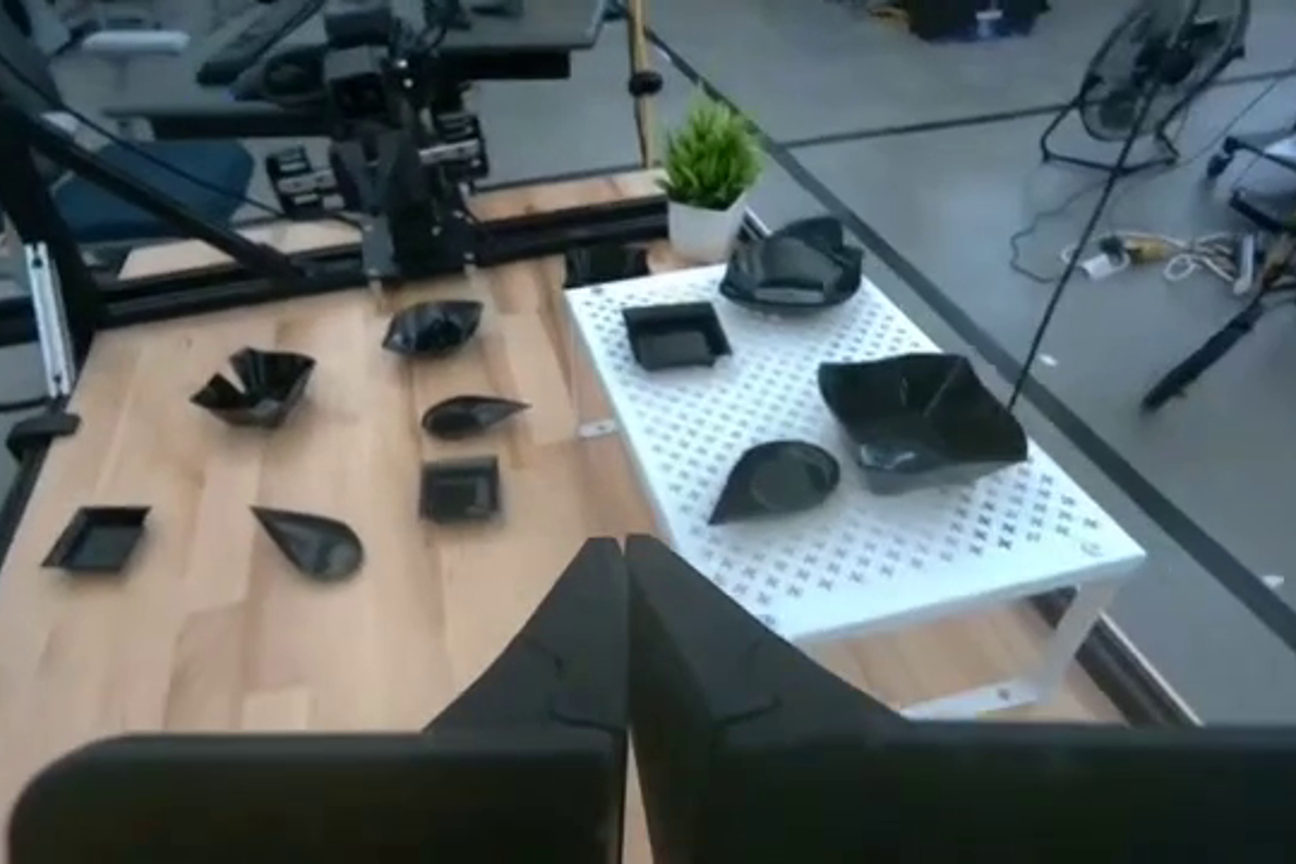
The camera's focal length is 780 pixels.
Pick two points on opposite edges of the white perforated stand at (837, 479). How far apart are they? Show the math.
Physical size ~ 37.2 cm
Opposite edges: (637, 281), (1052, 690)
Size in pixels = sqrt((1052 - 637)**2 + (690 - 281)**2) = 583 px
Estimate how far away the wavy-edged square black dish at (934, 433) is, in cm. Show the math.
Physical size ~ 7.9 cm
Opposite edges: (846, 430), (1005, 412)
Size in pixels = sqrt((1005 - 846)**2 + (430 - 412)**2) = 160 px
Distance = focal length * physical size / size in pixels = 780 * 7.9 / 160 = 38.5 cm
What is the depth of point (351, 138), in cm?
64.1
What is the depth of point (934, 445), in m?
0.402
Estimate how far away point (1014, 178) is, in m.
2.836
